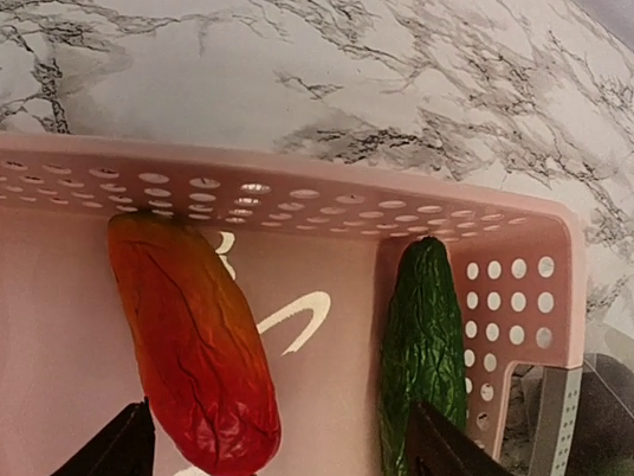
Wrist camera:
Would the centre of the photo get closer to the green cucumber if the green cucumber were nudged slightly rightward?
no
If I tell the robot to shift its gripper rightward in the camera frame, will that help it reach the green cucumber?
yes
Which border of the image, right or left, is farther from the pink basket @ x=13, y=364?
right
